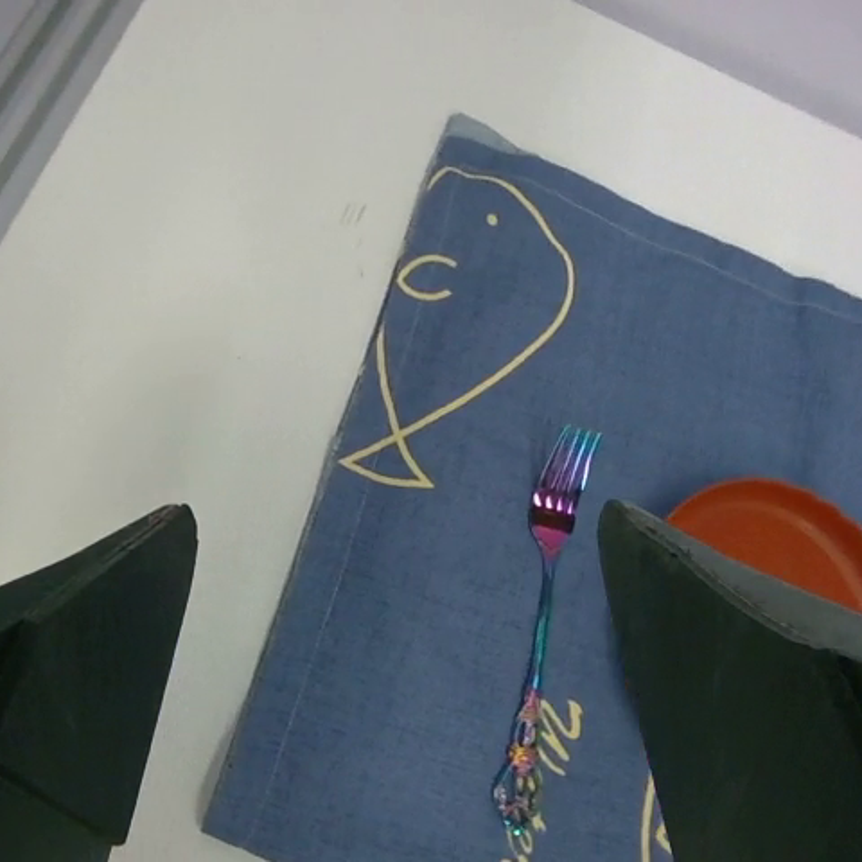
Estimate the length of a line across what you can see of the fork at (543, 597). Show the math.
Real size ≈ 20.5 cm
Opposite edges: (505, 825), (572, 428)
Size in the image = √((572 − 505)² + (825 − 428)²) = 403 px
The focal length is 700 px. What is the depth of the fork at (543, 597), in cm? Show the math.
Distance from the camera = focal length × real size ÷ size in the image = 700 × 20.5 ÷ 403 = 35.6 cm
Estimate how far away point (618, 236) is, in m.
0.446
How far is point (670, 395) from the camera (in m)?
0.419
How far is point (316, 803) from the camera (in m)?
0.312
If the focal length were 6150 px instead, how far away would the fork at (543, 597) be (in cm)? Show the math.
Distance from the camera = focal length × real size ÷ size in the image = 6150 × 20.5 ÷ 403 = 312.8 cm
